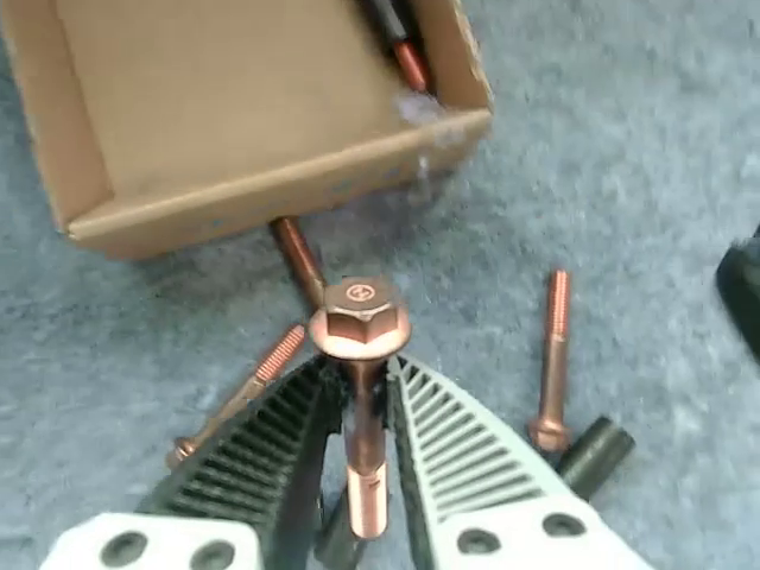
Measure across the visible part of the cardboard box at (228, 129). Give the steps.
True span ≈ 15.9 cm
Edge pixels: (29, 129), (487, 129)
Span in pixels = 487 - 29 = 458 px
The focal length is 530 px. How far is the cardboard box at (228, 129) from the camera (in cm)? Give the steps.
Distance from the camera = focal length · true span / span in pixels = 530 · 15.9 / 458 = 18.4 cm
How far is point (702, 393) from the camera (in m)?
0.233
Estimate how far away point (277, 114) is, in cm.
23.7
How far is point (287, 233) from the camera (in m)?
0.228
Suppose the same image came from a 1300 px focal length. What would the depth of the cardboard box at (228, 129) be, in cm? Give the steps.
Distance from the camera = focal length · true span / span in pixels = 1300 · 15.9 / 458 = 45.1 cm
